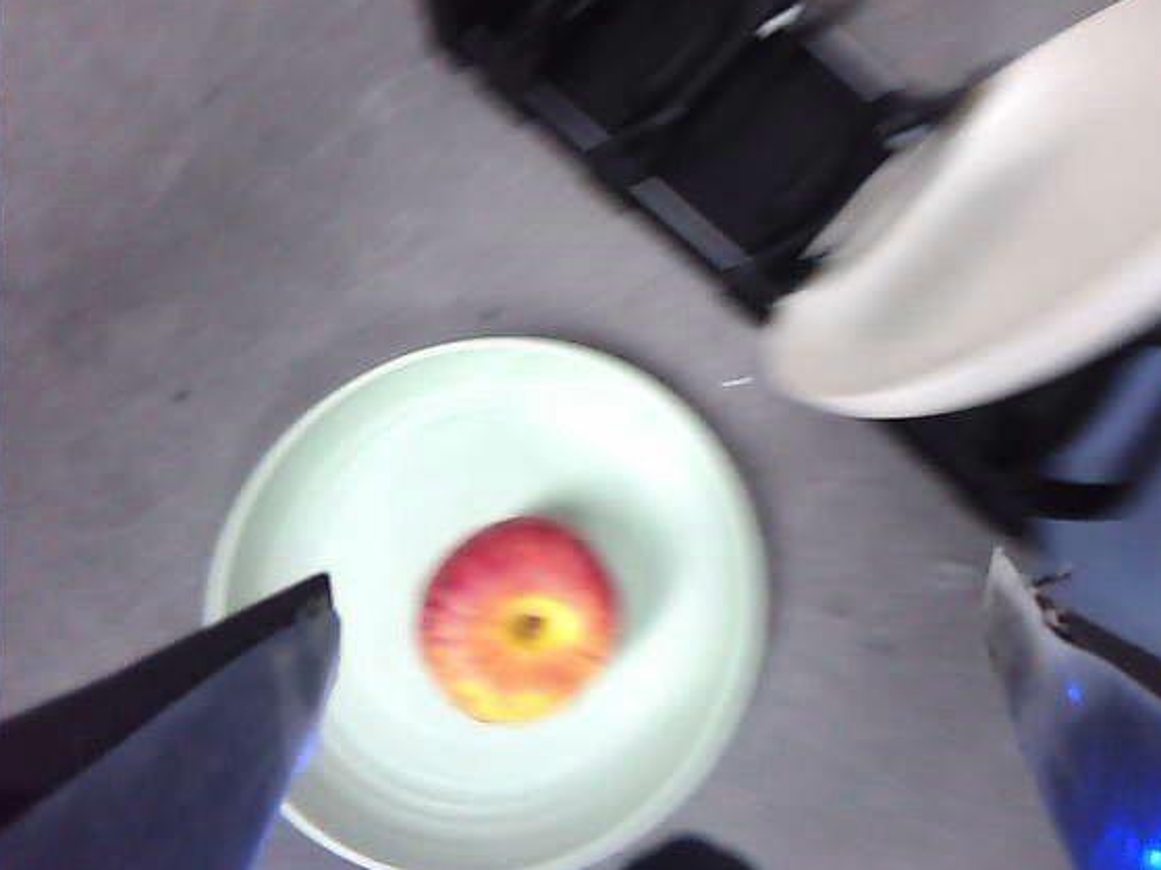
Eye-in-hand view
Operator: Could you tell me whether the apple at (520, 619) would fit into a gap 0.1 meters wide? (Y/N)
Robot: Y
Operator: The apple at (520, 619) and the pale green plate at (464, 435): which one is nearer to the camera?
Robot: The apple is the nearer one.
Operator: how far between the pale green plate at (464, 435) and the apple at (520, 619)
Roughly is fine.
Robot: Close to 4 inches.
